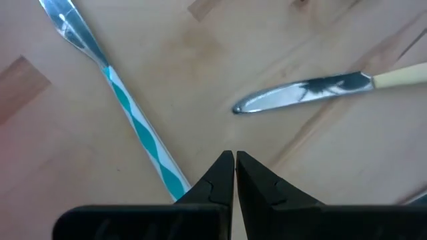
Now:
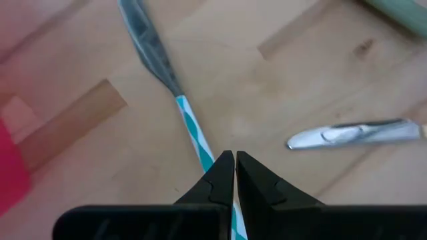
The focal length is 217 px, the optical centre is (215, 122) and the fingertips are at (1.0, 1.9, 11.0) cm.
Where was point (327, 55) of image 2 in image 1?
[265, 10]
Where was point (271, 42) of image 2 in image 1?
[201, 1]
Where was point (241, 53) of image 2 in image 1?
[170, 16]
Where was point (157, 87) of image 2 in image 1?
[81, 59]
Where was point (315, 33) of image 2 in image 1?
out of view
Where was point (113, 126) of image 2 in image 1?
[38, 108]
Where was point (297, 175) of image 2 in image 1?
[248, 143]
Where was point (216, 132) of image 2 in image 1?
[153, 103]
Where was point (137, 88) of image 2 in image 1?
[59, 63]
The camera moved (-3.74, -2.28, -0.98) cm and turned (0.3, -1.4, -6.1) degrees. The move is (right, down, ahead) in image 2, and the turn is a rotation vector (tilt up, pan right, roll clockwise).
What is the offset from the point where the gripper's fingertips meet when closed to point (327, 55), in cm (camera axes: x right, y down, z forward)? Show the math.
Match in image 1: (265, 10)
Lens distortion: small
With the camera's turn undone = (265, 10) rotated by (-0.3, 1.4, 6.1) degrees = (282, 17)
Disparity in x = 282 - 327 = -45 px
Pixels from centre = 282 - 215 = 67 px
Depth = (focal length * move right - pixels from centre * move ahead) / disparity = (217 * (-3.74) - 67 * (-0.98)) / (-45) = (-811.58 - (-65.66)) / (-45) = -745.92 / (-45) = 16.6 cm
Right of the camera = (x - centre x) * depth / focal length = (327 - 215) * 16.6 / 217 = 8.6 cm
Down from the camera = (y - centre y) * depth / focal length = (55 - 122) * 16.6 / 217 = -5.1 cm
Offset = (right, down, depth) - fingertips = (8.6, -5.1, 16.6) - (1.0, 1.9, 11.0) = (7.6, -7.0, 5.6) cm
Between the fingers? no
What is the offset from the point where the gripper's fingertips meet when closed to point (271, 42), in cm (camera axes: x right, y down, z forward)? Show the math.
Match in image 1: (201, 1)
Lens distortion: small
With the camera's turn undone = (201, 1) rotated by (-0.3, 1.4, 6.1) degrees = (219, 2)
Disparity in x = 219 - 271 = -52 px
Pixels from centre = 219 - 215 = 4 px
Depth = (focal length * move right - pixels from centre * move ahead) / disparity = (217 * (-3.74) - 4 * (-0.98)) / (-52) = (-811.58 - (-3.92)) / (-52) = -807.66 / (-52) = 15.5 cm
Right of the camera = (x - centre x) * depth / focal length = (271 - 215) * 15.5 / 217 = 4.0 cm
Down from the camera = (y - centre y) * depth / focal length = (42 - 122) * 15.5 / 217 = -5.7 cm
Offset = (right, down, depth) - fingertips = (4.0, -5.7, 15.5) - (1.0, 1.9, 11.0) = (3.0, -7.6, 4.5) cm
Between the fingers? no
